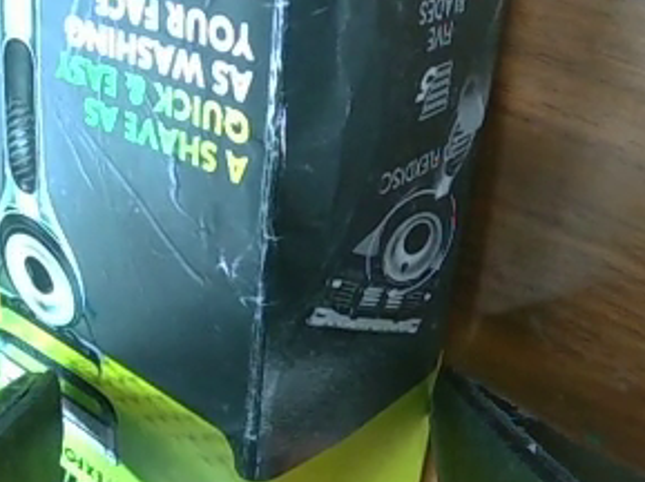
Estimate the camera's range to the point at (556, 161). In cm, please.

13.6 centimetres

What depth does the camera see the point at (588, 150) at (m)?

0.132 metres

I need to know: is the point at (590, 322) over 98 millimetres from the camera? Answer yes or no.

Yes

